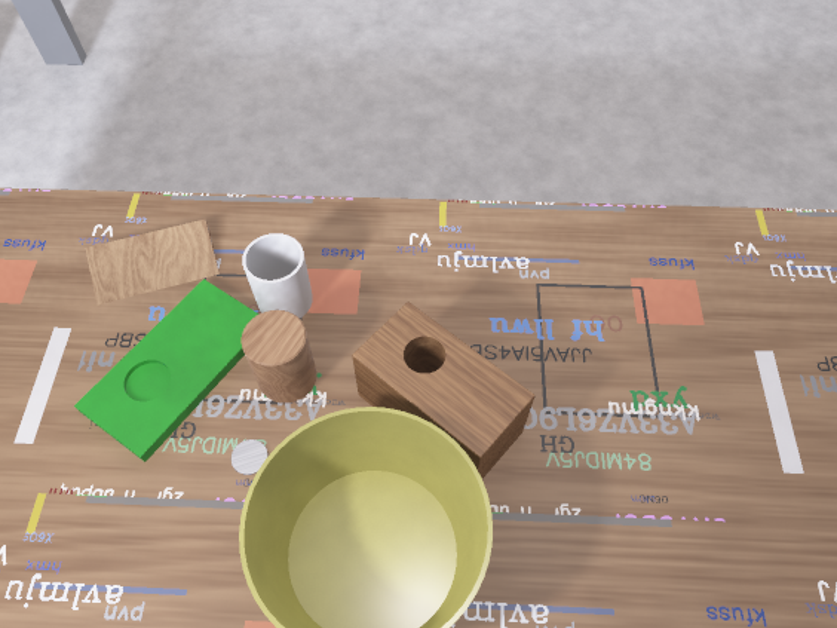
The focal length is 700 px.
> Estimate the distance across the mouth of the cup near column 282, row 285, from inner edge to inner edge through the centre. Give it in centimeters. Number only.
4.1
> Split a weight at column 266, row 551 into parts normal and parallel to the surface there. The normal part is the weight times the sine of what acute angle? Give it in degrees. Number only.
13
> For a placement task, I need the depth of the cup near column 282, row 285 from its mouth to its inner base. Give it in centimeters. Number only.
5.3
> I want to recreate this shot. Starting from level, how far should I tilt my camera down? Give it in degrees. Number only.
58
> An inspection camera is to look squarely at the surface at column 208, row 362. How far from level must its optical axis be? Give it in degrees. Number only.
90
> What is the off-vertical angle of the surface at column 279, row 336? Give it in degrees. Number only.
90
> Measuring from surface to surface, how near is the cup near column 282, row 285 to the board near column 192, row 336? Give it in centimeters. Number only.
0.4
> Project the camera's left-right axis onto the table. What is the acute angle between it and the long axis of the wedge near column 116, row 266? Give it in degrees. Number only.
18
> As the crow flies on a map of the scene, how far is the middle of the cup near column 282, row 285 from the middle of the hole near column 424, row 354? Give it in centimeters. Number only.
13.9
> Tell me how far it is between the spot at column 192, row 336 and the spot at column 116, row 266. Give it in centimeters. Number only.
10.1
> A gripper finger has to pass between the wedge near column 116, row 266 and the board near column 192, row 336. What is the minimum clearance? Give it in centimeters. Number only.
0.8
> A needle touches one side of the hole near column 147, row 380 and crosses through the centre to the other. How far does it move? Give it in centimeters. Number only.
3.4
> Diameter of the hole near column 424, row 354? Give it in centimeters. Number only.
2.8
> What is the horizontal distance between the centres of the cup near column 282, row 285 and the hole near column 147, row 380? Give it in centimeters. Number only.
12.1
